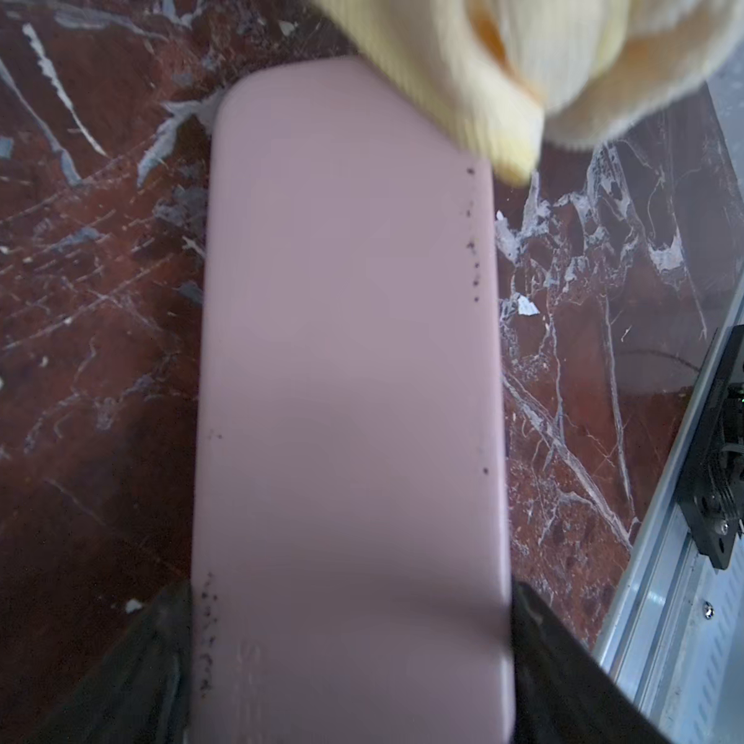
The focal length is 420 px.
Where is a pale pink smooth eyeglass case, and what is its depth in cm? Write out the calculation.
Location: (352, 580)
Opposite edges: (199, 401), (501, 401)
Apparent size = 501 - 199 = 302 px
True size ≈ 6.7 cm
Distance = focal length × true size / apparent size = 420 × 6.7 / 302 = 9.3 cm
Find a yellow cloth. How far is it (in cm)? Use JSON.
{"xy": [518, 73], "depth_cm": 8.9}
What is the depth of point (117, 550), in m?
0.104
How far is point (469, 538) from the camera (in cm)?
8.5
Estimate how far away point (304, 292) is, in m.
0.096
